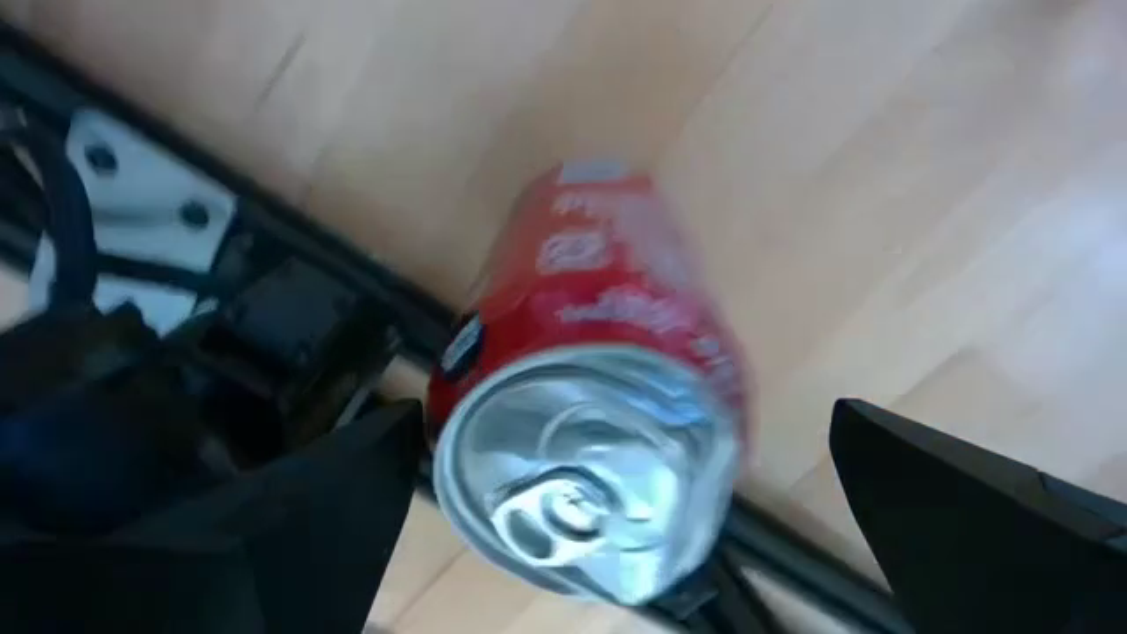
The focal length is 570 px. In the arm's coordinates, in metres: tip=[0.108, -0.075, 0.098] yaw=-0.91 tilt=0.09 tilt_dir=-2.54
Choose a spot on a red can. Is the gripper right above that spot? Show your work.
Red can: pixel (597, 439)
Spot straight below the gripper: (621, 422)
Error right in the picture ≈ -0.005 m
Error up in the picture ≈ 0.009 m, after correcting for the viewing angle (in raw pixels, the point is below the landing spot)
Picture right, in the arm's axes = (cos(yaw), sin(yaw)) = (cos(-0.91), sin(-0.91)) = (0.614, -0.790)
Picture up, in the arm's axes = (-sin(yaw), cos(yaw)) = (0.790, 0.614)
Move = error right × picture right + error up × picture up = -0.005 × (0.614, -0.790) + 0.009 × (0.790, 0.614) = (0.004, 0.009) m
New position = tip + move = (0.108, -0.075) + (0.004, 0.009) = (0.112, -0.066) m
Distance to move = √(0.004² + 0.009²) = 0.010 m
Lined up (within 0.02 m)? 0.010 < 0.02, so yes
